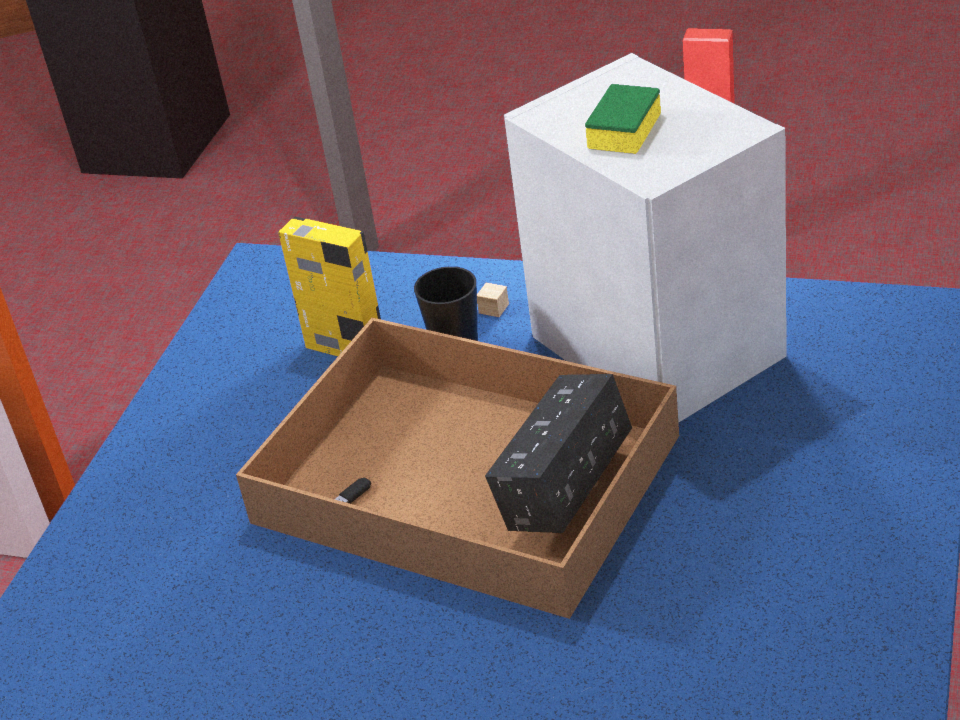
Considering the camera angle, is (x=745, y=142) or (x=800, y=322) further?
(x=800, y=322)

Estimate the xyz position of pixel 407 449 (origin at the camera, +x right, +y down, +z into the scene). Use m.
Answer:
(-0.085, 0.105, 1.899)

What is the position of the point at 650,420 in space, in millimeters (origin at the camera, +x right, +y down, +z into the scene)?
(187, 66, 1778)

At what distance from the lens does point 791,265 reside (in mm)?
3590

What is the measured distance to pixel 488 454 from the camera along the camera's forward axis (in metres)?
1.875

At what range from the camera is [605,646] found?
1.632 metres

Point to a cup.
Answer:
(449, 301)

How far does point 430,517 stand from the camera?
71.05 inches

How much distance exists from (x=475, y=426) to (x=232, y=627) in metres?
0.385

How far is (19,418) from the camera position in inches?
120.21

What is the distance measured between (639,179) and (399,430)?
0.437 metres

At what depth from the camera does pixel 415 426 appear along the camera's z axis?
75.98 inches

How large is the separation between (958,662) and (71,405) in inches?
75.28

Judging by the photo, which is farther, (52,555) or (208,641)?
(52,555)

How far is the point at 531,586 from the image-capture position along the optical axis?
1663mm

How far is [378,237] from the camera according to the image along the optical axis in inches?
152.66

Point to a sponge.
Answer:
(623, 118)

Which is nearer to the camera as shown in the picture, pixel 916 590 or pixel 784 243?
pixel 916 590

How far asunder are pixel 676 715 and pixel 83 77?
9.774 ft
